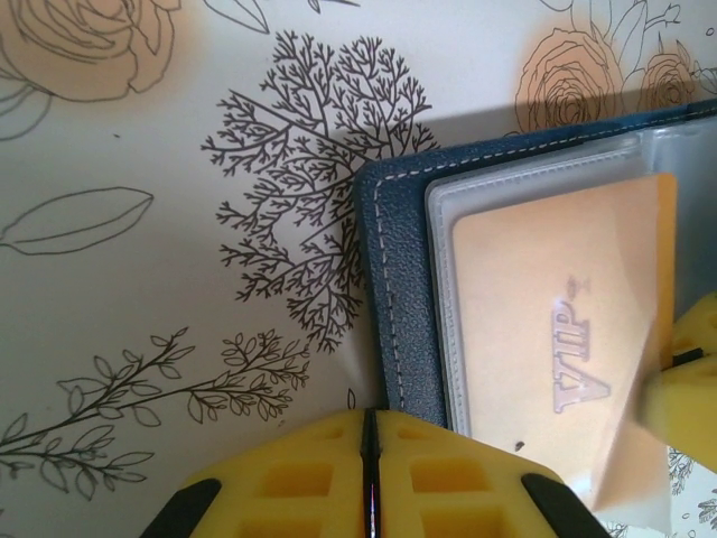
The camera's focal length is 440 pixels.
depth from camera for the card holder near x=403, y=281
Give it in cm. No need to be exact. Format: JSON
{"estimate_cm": 9}
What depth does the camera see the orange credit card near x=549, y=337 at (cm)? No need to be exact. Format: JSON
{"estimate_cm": 10}
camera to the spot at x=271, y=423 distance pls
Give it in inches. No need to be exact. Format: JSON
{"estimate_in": 3}
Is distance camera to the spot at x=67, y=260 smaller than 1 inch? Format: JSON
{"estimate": false}
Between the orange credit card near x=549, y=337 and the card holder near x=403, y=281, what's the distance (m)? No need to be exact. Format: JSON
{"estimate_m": 0.04}
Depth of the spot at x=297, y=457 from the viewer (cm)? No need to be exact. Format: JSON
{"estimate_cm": 7}
